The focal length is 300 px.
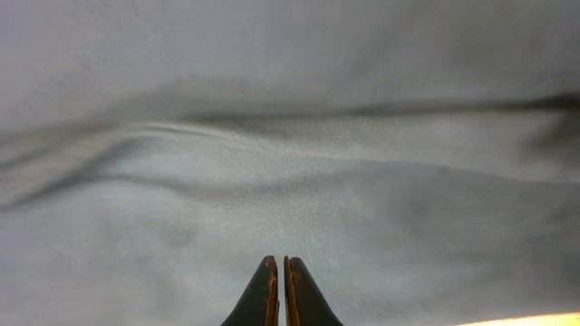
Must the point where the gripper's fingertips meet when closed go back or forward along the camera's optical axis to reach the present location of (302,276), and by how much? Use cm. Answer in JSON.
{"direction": "back", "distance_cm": 1.9}

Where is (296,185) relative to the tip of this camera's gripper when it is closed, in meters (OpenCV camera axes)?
(0.006, -0.020, 0.088)

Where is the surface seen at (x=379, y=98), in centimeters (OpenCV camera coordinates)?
(5.6, -3.9, 17.9)

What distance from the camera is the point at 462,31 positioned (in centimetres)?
17.6

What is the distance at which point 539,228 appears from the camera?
192 mm

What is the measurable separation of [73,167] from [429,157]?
0.719 feet

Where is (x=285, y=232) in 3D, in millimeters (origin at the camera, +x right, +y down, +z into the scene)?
(-1, 45, 186)

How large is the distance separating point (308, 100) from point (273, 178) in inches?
2.05

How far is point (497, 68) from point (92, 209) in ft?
0.867

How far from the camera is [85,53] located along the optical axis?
17.0cm

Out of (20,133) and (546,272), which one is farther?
(546,272)

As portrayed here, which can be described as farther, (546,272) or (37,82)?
(546,272)

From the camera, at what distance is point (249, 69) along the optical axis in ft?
0.572

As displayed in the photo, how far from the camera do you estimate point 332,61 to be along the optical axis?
6.91 inches

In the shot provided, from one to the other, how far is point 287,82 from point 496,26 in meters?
0.131

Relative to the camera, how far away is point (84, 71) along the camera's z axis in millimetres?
171

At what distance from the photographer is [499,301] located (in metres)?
0.197

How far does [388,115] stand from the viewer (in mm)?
180

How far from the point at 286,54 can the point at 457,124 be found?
11.4 cm

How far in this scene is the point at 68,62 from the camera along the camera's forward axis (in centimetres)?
17.0

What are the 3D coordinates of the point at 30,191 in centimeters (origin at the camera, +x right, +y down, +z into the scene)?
(-15.7, 1.8, 17.8)

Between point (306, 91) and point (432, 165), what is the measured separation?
0.302ft

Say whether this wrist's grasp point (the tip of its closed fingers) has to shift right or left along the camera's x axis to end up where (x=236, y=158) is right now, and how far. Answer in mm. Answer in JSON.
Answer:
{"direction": "left", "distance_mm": 31}

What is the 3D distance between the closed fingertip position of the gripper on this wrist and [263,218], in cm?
9.1
